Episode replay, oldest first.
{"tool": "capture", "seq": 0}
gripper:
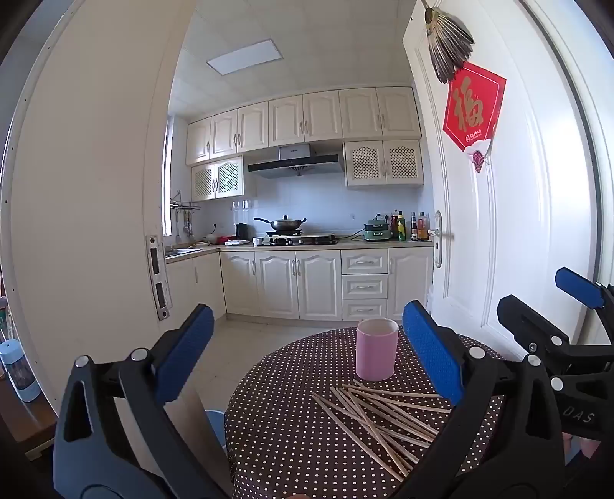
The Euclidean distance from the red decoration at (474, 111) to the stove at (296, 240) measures 1846 mm.
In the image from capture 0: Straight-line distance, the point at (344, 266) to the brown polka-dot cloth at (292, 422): 1708 mm.
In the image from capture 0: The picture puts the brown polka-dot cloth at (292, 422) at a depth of 288 mm.
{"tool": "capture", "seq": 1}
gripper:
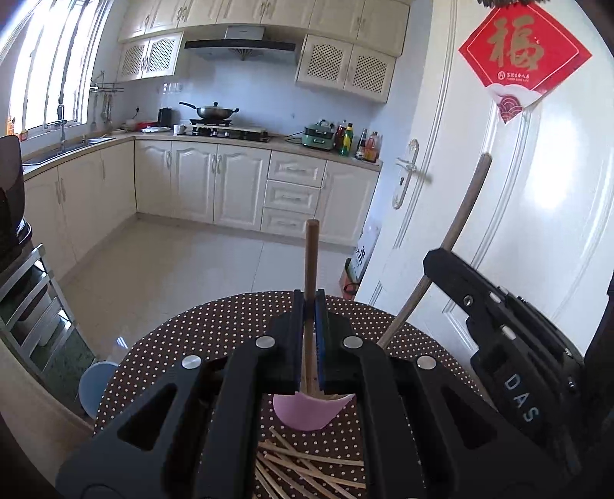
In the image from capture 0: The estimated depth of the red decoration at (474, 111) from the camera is 488 mm.
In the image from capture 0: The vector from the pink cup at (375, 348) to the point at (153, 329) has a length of 405 mm.
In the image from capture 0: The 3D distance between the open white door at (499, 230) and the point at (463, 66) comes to 496 mm.
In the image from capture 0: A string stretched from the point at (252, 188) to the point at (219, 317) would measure 1436 mm.
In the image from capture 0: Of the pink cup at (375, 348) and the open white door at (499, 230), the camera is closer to the pink cup.
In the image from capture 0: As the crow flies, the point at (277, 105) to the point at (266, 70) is 511 mm.
